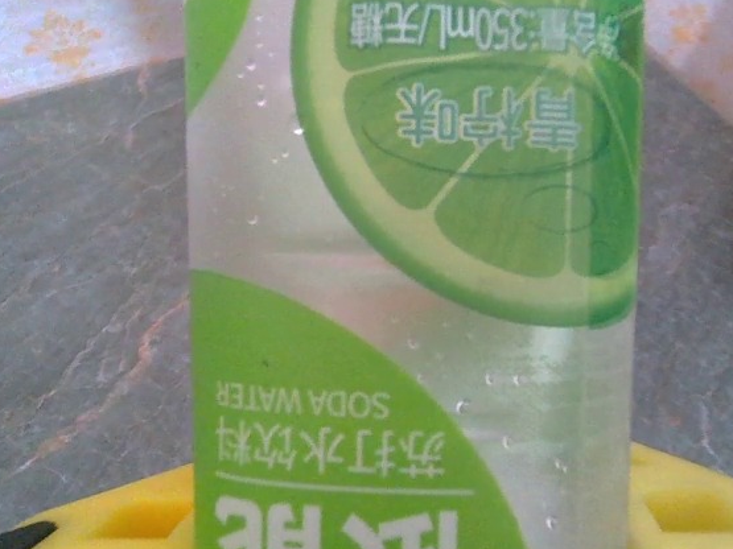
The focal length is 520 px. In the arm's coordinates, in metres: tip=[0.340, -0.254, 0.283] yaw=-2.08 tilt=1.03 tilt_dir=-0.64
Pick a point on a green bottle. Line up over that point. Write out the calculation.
Green bottle: at (416, 255)
Where the gripper would land: (416, 461)
Offset right in the image ≈ -0.011 m
Offset up in the image ≈ 0.008 m
Image right, in the arm's axes = (cos(yaw), sin(yaw)) = (cos(-2.08), sin(-2.08)) = (-0.487, -0.873)
Image up, in the arm's axes = (-sin(yaw), cos(yaw)) = (0.873, -0.487)
Move = offset right · image right + offset up · image up = -0.011 · (-0.487, -0.873) + 0.008 · (0.873, -0.487) = (0.012, 0.006) m
Target = tip + move = (0.340, -0.254) + (0.012, 0.006) = (0.352, -0.248) m
Distance to move = √(0.012² + 0.006²) = 0.013 m
Lined up already (within 0.02 m)? 0.013 < 0.02, so yes
